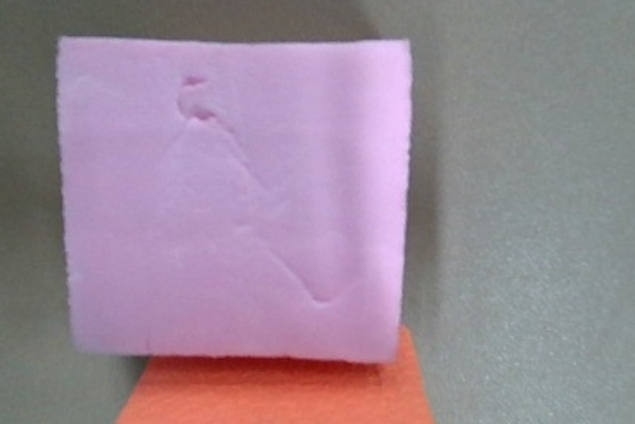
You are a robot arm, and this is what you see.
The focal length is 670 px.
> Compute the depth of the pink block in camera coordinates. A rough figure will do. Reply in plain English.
Its depth is about 12 centimeters.
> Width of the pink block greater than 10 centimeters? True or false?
false
